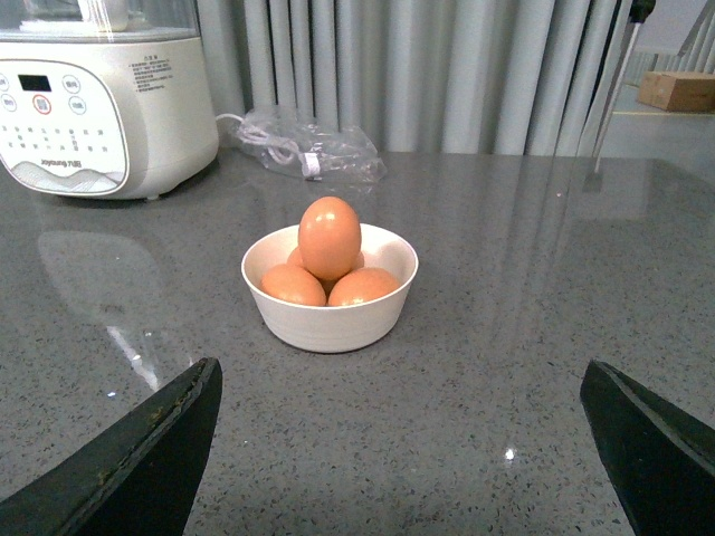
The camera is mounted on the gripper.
**Question:** What distance is the spot at (336,172) from the camera at? Roughly is fine.
**Answer:** I'd say 585 mm.

**Question:** What distance is the egg located at (330,237) from the camera at? Roughly is fine.
**Answer:** I'd say 285 mm.

**Question:** What distance is the spot at (322,144) from the camera at? Roughly is fine.
**Answer:** I'd say 603 mm.

**Question:** What distance is the white bowl located at (330,324) from the camera at? Roughly is fine.
**Answer:** I'd say 270 mm.

